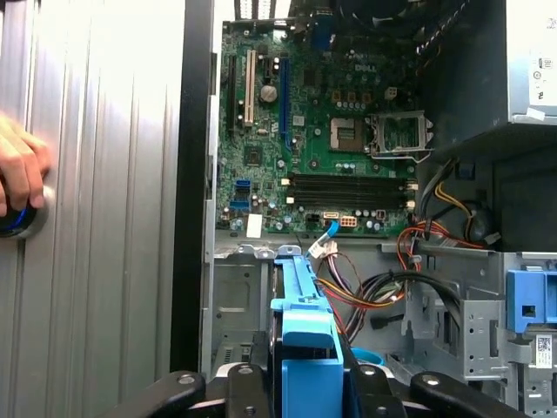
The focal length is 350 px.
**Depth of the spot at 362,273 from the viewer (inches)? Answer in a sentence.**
The range from the camera to the spot at 362,273 is 16.3 in.

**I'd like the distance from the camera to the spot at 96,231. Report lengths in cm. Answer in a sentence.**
Relative to the camera, the spot at 96,231 sits at a depth of 39.8 cm.

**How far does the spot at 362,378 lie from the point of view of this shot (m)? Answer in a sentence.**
The camera is separated from the spot at 362,378 by 0.108 m.

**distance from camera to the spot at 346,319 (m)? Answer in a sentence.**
The camera is separated from the spot at 346,319 by 0.398 m.

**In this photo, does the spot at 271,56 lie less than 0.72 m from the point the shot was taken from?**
Yes.

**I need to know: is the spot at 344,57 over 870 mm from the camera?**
No.

